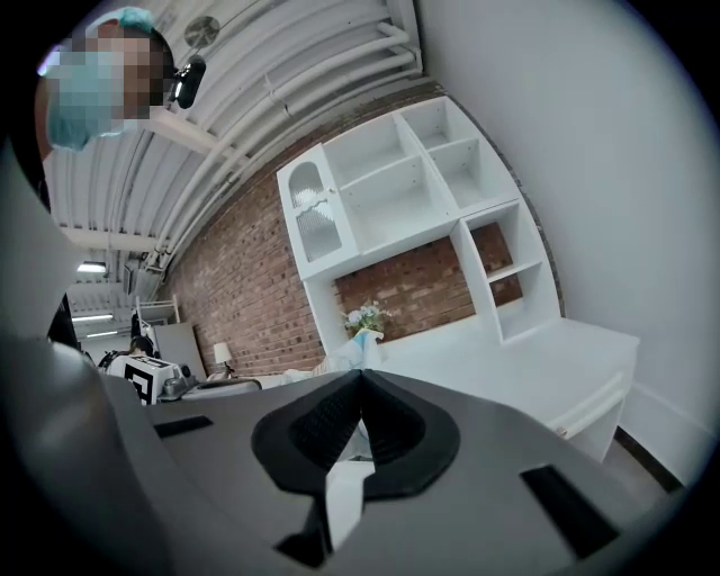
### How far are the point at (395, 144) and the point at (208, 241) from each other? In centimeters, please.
approx 211.1 centimeters

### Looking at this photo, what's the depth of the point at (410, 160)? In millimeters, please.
Close to 626 millimeters.

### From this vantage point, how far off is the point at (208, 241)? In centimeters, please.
153.7 centimeters or so.

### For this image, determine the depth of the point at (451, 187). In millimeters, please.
It's about 783 millimeters away.

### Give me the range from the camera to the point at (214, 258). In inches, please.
Approximately 58.6 inches.

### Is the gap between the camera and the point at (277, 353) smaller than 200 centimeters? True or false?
true

